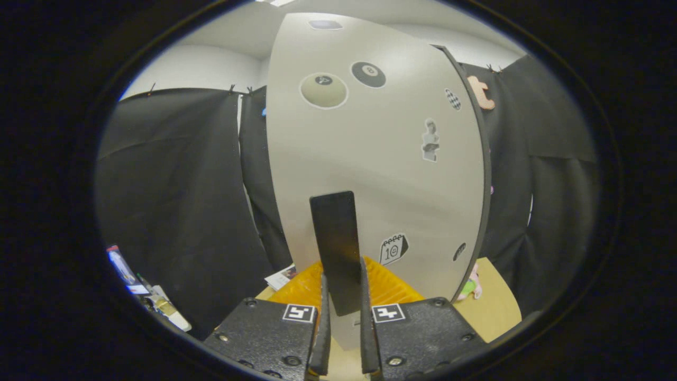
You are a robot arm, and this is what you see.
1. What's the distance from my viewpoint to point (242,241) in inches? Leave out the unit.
41.2
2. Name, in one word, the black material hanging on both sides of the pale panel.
Fabric
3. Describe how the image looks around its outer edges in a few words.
Dark, with a rounded fisheye border.
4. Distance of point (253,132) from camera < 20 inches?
No
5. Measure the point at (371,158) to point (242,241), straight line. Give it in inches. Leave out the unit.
48.7
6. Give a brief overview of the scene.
A gripper with marker tags holds a dark, flat rectangular object in front of a large pale panel decorated with sticker-like pictures. Black fabric hangs on both sides, and parts of a light wooden surface show below.
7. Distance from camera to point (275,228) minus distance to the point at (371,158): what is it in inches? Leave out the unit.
39.6
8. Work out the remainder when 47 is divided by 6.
5
